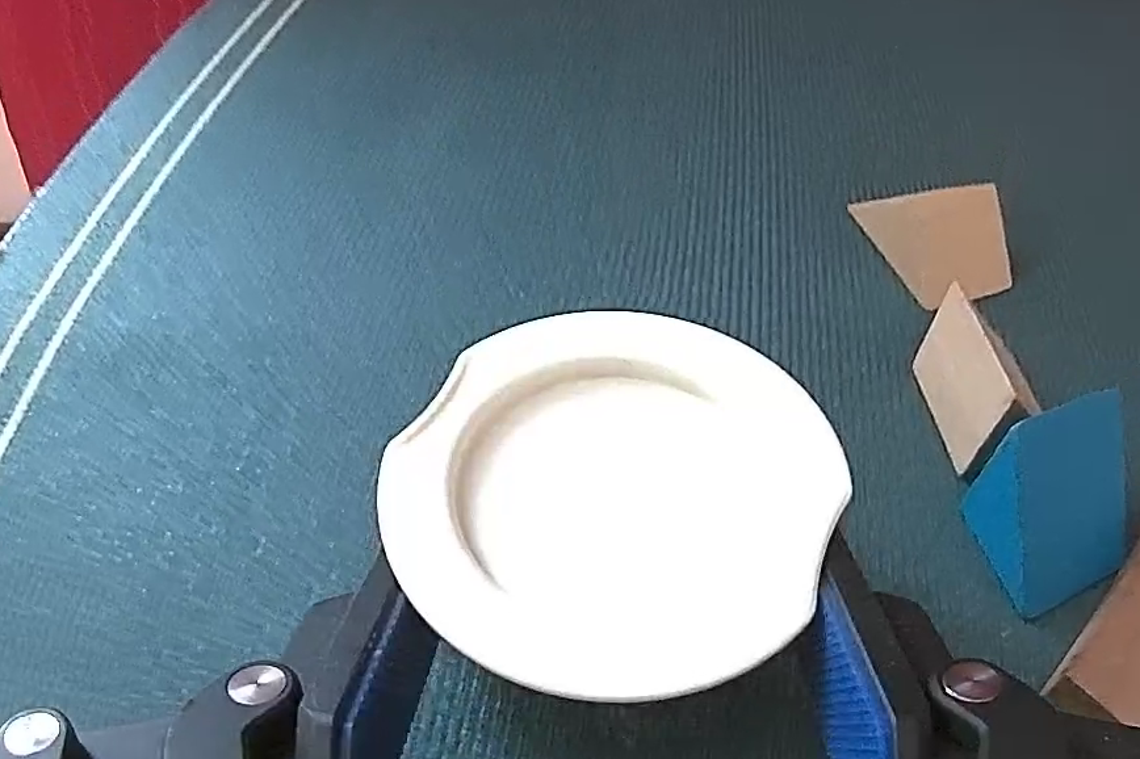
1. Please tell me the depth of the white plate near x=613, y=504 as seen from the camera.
11.3 cm
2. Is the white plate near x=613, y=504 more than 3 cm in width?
yes
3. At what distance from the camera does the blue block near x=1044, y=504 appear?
12.8 cm
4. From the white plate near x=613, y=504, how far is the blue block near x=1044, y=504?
7.9 cm
